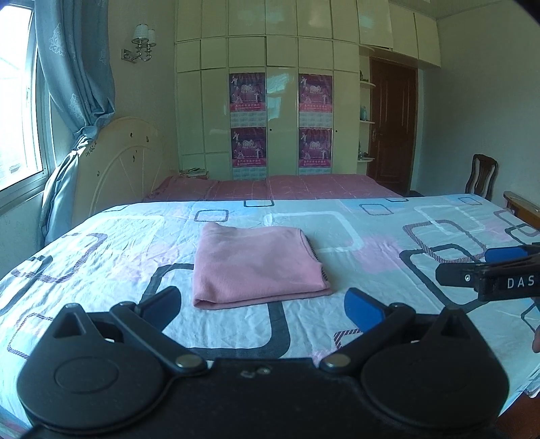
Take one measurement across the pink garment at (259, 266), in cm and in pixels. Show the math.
True span: about 24.0 cm
Endpoints: (193, 266), (322, 266)
Apparent span = 322 - 193 = 129 px
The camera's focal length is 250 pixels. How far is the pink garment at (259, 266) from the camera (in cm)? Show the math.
Depth = focal length * true span / apparent span = 250 * 24.0 / 129 = 46.5 cm
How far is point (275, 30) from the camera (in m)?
2.088
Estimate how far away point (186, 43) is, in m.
2.064
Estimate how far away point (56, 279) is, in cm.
41.2
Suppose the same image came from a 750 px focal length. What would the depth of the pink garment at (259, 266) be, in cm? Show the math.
Depth = focal length * true span / apparent span = 750 * 24.0 / 129 = 139.5 cm
